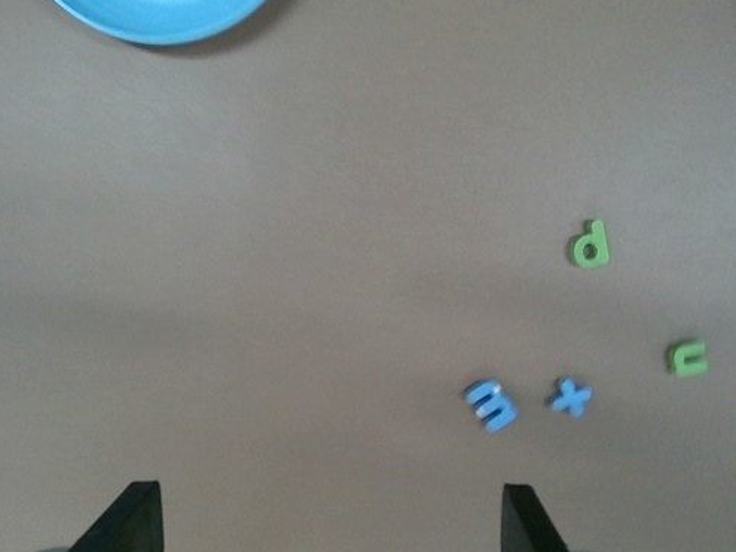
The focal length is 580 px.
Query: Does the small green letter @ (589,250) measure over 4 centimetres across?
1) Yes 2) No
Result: 2
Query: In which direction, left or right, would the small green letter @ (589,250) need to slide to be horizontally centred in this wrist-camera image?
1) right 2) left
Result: 2
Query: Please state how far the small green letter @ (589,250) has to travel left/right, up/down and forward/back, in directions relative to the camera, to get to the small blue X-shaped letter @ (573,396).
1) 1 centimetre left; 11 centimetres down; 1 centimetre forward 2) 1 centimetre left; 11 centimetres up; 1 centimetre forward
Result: 1
